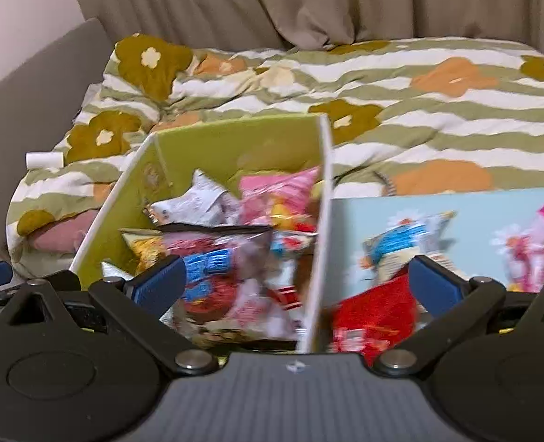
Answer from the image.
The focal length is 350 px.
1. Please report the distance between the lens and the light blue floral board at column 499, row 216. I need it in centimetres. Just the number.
36.4
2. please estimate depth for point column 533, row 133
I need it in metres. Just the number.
0.639
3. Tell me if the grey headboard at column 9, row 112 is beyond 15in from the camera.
yes
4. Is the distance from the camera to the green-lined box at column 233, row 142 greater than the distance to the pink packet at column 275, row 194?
yes
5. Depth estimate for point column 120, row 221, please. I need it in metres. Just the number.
0.388
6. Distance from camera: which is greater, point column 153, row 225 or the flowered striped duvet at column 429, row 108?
flowered striped duvet at column 429, row 108
